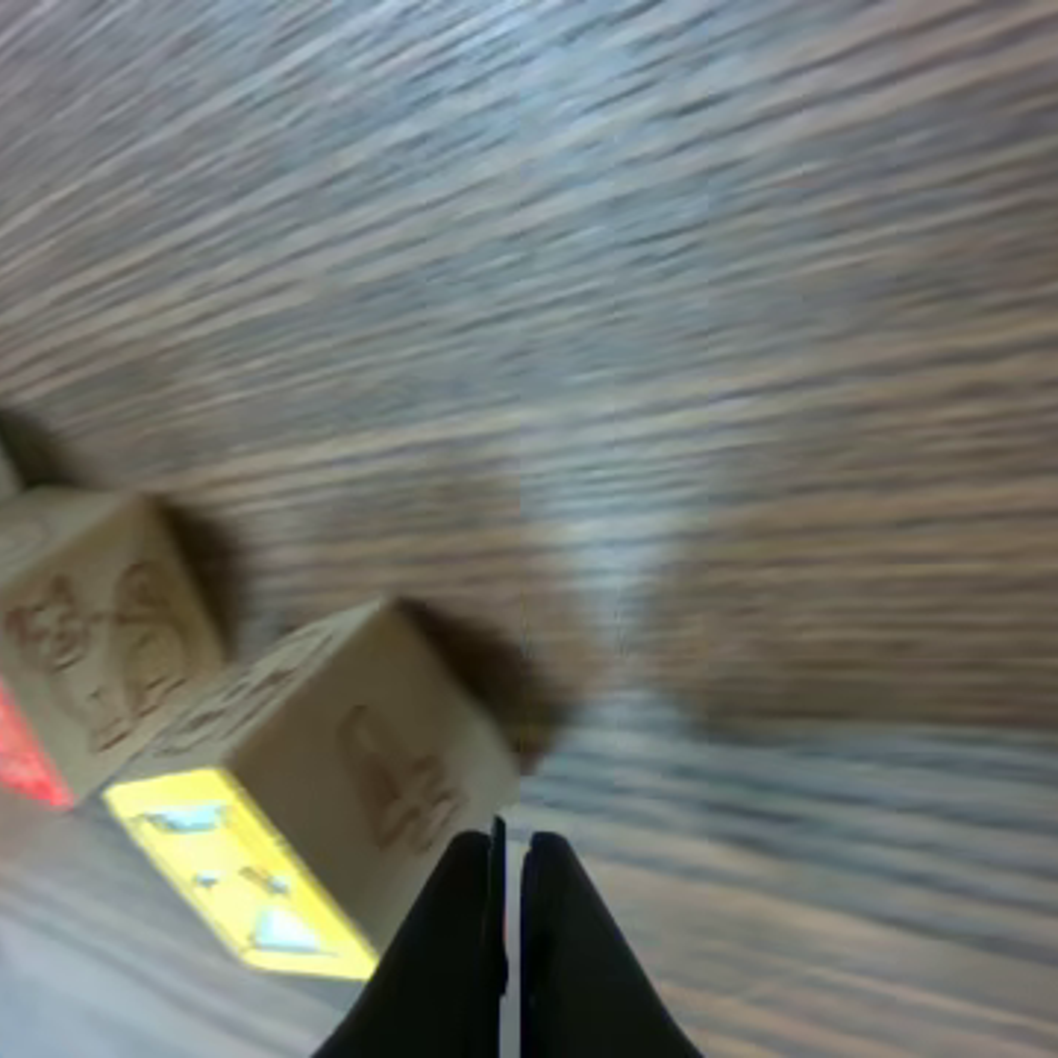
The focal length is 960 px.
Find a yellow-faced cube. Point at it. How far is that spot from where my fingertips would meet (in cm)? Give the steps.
Where the fingertips would meet: at (508, 876), depth ≈ 9.5 cm
Yellow-faced cube: at (295, 797), depth ≈ 9.4 cm
Forward = object depth − fingertip depth = 9.4 − 9.5 = -0.1 cm
Right of the fingertips ≈ -2.1 cm
Down from the fingertips ≈ -0.8 cm
Straight-line distance = √(forward² + right² + down²) = √((-0.1)² + (-2.1)² + (-0.8)²) = 2.2 cm
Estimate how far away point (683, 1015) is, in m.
0.130
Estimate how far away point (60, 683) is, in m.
0.118
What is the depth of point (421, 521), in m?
0.103
